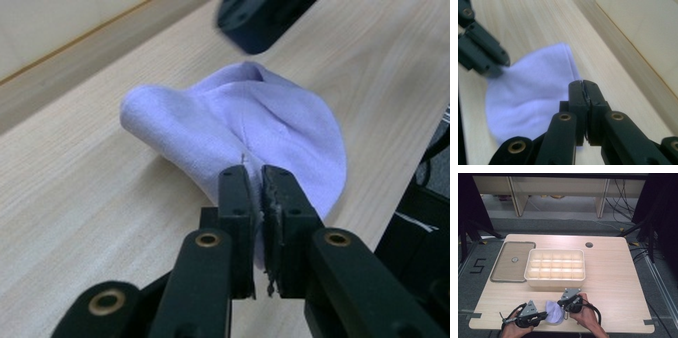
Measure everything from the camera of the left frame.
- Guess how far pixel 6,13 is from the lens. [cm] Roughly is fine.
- 15 centimetres
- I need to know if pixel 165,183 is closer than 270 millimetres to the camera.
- yes
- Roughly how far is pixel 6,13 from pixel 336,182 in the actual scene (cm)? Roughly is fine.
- 18 centimetres
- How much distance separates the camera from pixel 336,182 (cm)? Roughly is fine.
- 13 centimetres
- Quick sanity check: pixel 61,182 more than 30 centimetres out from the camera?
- no
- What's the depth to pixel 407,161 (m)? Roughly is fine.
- 0.17 metres
